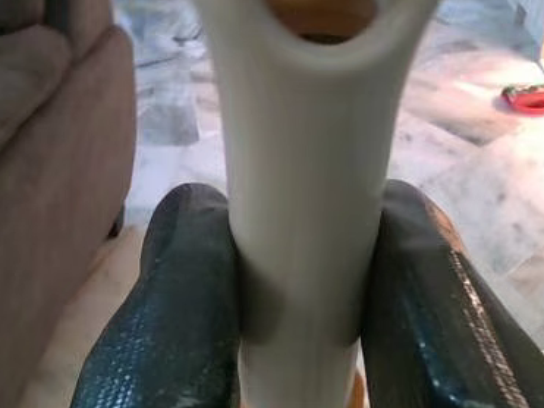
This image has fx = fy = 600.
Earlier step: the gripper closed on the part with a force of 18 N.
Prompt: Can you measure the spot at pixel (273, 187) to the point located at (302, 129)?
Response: 10 mm or so.

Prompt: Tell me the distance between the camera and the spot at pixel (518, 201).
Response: Roughly 1367 mm.

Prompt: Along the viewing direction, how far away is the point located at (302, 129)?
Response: Its depth is about 65 mm.

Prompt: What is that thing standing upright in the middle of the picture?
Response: It looks like a smooth, cream-coloured handle that flares out at the top around an opening.

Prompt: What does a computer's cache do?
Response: It keeps frequently used data close at hand so it can be reached faster.

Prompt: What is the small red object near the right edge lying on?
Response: It is lying on the pale, marble-like floor.

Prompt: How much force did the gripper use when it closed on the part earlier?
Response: It closed with a force of 18 N.

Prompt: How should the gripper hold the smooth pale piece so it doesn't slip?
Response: Grip firmly and evenly from both sides.

